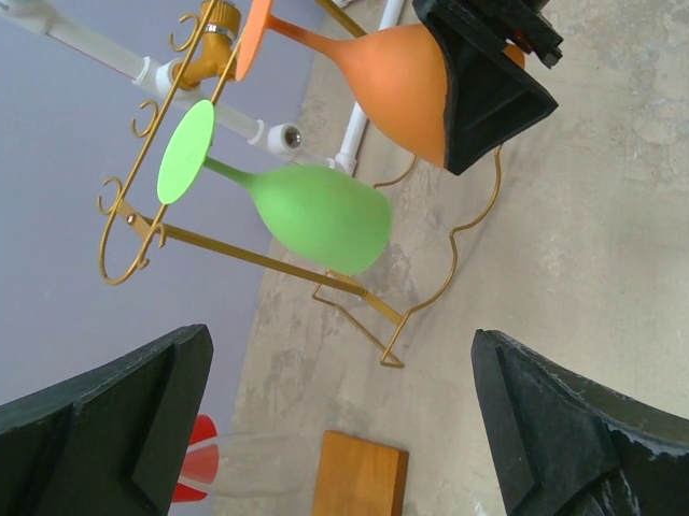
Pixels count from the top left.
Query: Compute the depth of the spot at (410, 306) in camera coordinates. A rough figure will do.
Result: 57 cm
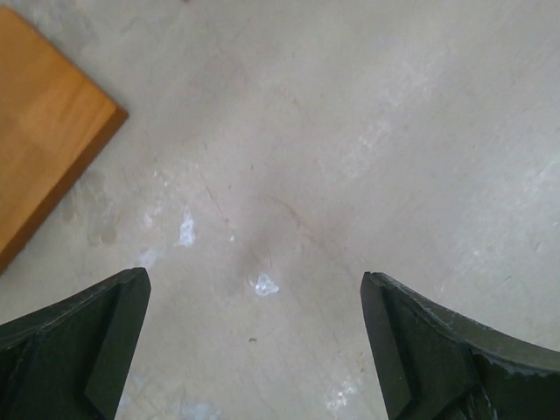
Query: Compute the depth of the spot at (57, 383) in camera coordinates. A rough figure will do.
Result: 8 cm
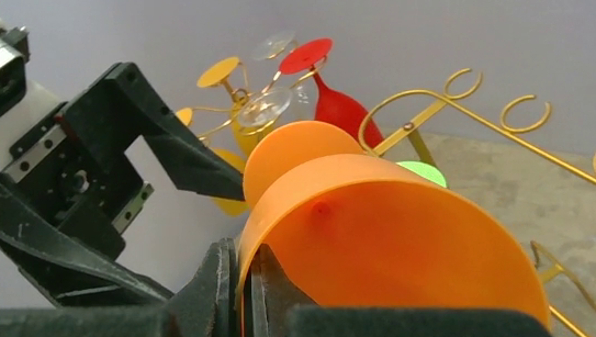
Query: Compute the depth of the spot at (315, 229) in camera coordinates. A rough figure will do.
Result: 17 cm
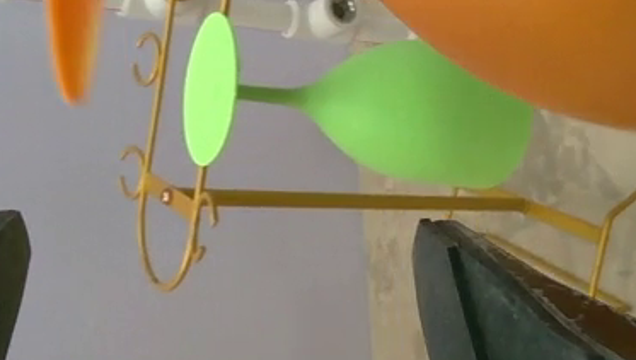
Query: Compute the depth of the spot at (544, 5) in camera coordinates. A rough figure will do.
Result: 14 cm
